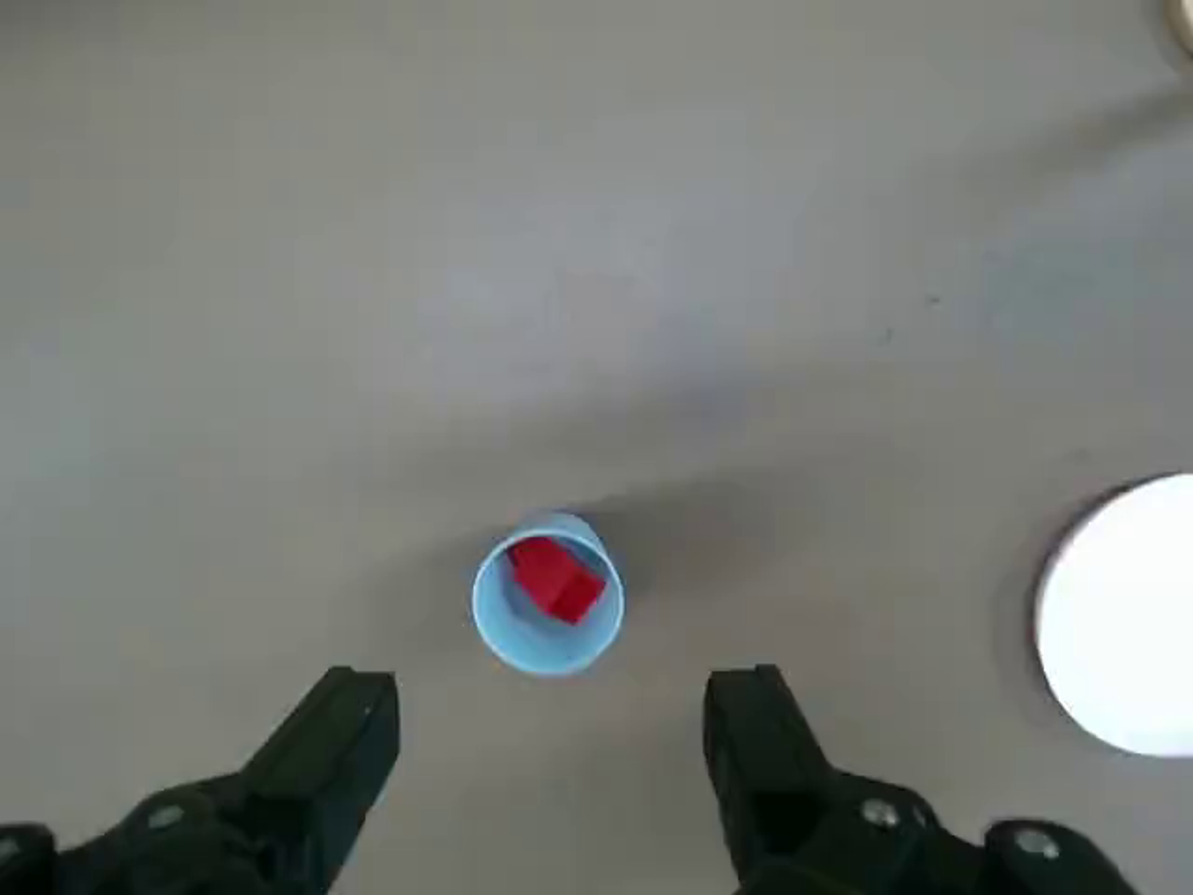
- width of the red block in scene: 3 cm
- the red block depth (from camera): 39 cm
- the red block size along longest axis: 5 cm
